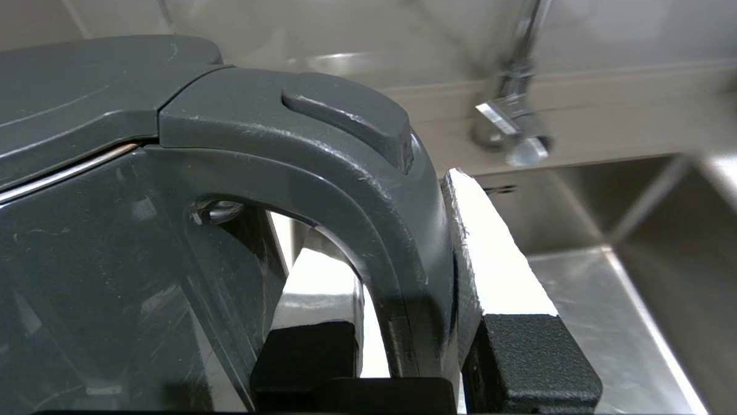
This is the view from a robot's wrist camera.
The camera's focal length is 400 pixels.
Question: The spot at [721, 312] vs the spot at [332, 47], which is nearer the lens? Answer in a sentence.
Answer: The spot at [332, 47] is in front.

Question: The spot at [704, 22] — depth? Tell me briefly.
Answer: Depth: 46.6 cm.

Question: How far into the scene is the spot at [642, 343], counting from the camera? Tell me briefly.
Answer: 56.5 cm from the camera.

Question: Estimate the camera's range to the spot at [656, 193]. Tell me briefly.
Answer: Approximately 53.6 cm.

